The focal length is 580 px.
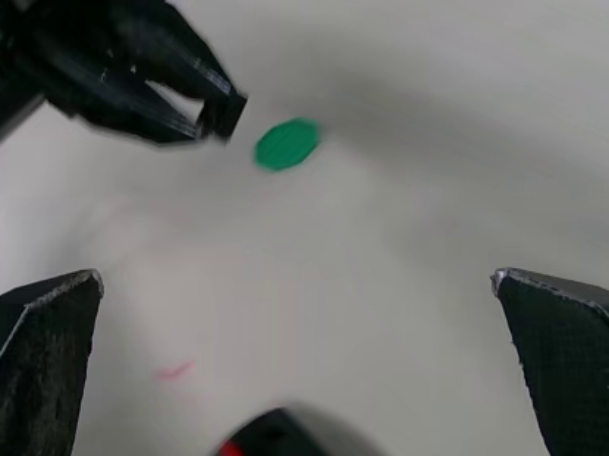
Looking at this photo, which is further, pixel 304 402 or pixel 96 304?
pixel 304 402

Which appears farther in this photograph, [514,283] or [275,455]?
[275,455]

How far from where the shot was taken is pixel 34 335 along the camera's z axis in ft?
0.225

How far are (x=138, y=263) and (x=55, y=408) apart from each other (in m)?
0.305

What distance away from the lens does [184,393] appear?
11.37 inches

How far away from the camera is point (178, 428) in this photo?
0.276m

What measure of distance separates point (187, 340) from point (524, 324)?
0.243 meters

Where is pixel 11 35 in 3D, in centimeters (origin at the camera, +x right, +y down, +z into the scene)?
(-9.2, -6.0, 17.2)

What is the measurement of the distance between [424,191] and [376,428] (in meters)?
0.132

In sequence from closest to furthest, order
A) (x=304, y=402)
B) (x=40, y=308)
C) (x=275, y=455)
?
(x=40, y=308) < (x=275, y=455) < (x=304, y=402)

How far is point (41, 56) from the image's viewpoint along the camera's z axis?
0.567 feet

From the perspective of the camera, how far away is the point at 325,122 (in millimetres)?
386

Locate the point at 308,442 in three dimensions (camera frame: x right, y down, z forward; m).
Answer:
(0.002, 0.085, 0.227)

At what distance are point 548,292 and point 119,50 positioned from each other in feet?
0.467

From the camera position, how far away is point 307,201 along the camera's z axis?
34.5 cm

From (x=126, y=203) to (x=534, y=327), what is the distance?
371mm

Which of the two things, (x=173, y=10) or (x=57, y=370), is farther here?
(x=173, y=10)

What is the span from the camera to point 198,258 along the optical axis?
34.9 centimetres

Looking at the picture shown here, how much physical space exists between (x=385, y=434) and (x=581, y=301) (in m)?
0.173

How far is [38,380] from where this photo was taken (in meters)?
0.069

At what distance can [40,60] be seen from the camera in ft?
0.571

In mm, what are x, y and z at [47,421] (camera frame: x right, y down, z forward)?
(-34, 25, 71)

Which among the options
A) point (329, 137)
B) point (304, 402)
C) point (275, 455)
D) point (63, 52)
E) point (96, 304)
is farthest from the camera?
point (329, 137)
